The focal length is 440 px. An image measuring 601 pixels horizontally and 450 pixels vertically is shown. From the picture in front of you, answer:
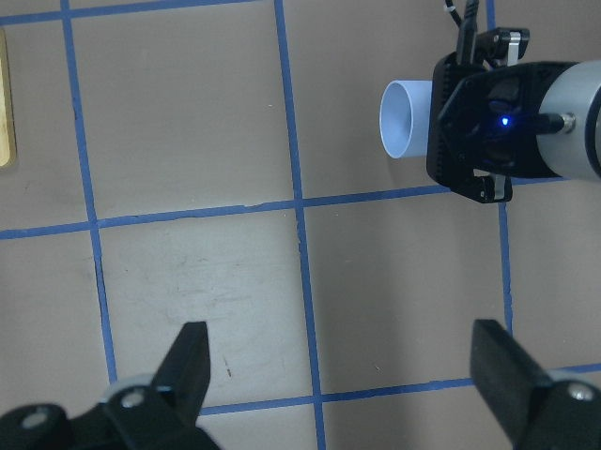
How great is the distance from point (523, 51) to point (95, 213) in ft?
1.516

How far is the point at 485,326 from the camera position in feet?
0.443

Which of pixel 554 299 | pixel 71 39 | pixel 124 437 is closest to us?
pixel 124 437

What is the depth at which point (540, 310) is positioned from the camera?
0.532m

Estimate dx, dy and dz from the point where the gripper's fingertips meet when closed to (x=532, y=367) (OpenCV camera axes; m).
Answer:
(0.046, -0.002, -0.048)

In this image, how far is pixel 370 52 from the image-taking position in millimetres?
502

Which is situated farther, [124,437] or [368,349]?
[368,349]

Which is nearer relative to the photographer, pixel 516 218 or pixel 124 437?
pixel 124 437

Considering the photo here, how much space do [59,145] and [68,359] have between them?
0.252 m

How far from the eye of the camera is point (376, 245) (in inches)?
20.46

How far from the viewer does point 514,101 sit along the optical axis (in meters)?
0.272

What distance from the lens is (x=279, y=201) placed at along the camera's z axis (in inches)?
20.18

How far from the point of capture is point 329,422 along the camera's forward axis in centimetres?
53.5

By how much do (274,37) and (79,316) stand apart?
396 millimetres

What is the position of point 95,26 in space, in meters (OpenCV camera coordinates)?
(-0.239, -0.222, 0.492)

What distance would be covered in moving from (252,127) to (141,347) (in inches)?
11.44

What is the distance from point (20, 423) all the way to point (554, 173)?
0.944 ft

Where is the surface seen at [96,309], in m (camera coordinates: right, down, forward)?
(-0.249, 0.102, 0.516)

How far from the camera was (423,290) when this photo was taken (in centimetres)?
52.6

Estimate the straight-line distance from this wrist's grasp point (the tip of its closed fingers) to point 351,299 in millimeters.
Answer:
371

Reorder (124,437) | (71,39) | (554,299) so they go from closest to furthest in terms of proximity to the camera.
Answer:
(124,437), (71,39), (554,299)

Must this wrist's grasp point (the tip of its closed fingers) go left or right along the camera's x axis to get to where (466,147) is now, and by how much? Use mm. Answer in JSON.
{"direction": "right", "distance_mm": 94}

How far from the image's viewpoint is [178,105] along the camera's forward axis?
501 millimetres

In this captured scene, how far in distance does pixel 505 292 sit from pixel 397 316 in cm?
13.4

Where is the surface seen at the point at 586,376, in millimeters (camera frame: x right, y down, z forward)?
(344, 190, 540)

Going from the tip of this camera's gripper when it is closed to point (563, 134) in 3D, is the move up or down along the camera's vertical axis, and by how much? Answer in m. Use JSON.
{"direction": "up", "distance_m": 0.088}

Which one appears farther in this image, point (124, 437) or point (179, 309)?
point (179, 309)
